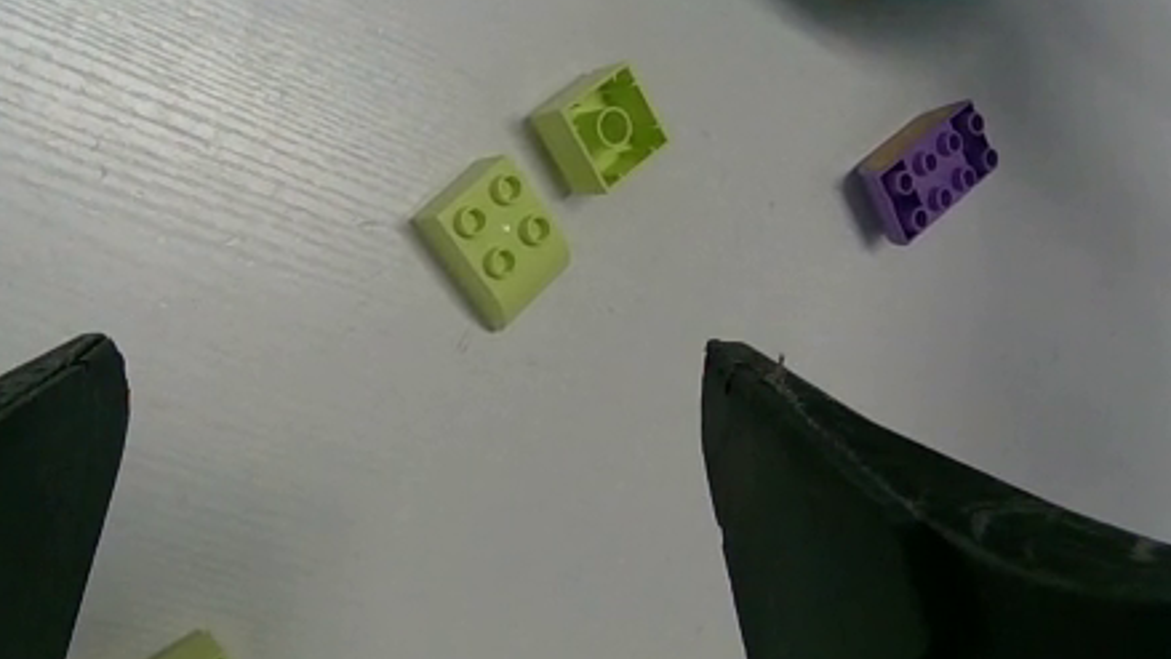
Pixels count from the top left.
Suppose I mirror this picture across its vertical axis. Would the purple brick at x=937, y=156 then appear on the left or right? left
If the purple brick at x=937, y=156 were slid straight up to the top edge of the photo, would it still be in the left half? no
